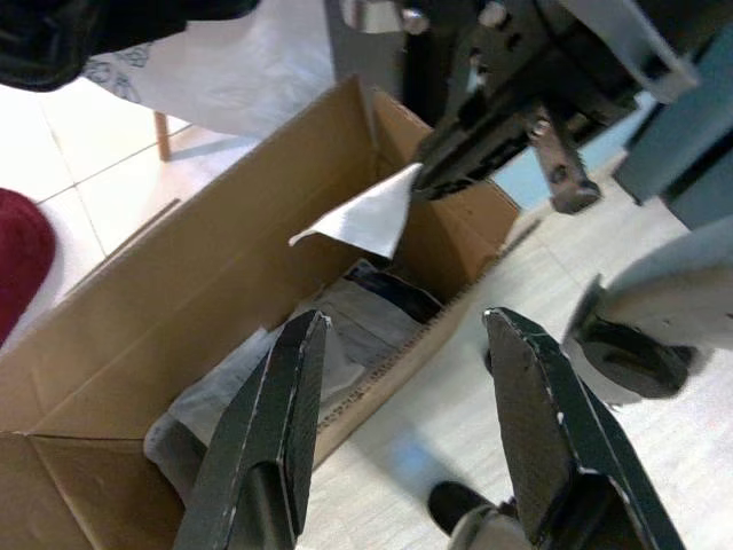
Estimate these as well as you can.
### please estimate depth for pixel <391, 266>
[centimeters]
Roughly 64.0 centimeters.

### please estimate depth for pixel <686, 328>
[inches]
Roughly 11.4 inches.

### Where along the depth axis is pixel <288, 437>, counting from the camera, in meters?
Roughly 0.070 meters.

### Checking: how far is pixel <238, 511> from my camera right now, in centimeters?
Roughly 6.2 centimeters.

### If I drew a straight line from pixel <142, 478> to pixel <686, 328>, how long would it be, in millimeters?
Roughly 526 millimeters.

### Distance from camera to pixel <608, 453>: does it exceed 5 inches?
No.

